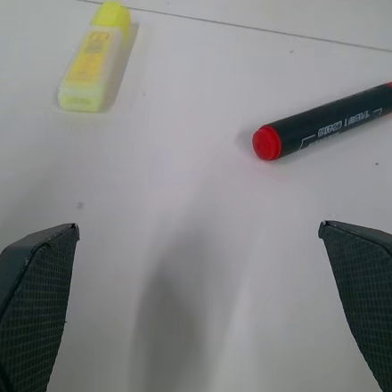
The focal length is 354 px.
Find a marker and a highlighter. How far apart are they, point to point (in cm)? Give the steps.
Marker: pixel (340, 116), depth: about 19.0 cm
Highlighter: pixel (96, 56), depth: about 21.6 cm
Difference in the image plane: about 14.4 cm
Depth difference = 21.6 - 19.0 = 2.6 cm
Distance = sqrt(difference in the image plane^2 + depth difference^2) = sqrt(14.4^2 + 2.6^2) = 14.6 cm
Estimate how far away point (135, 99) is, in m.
0.211
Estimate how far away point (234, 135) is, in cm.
19.7
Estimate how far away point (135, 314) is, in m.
0.131
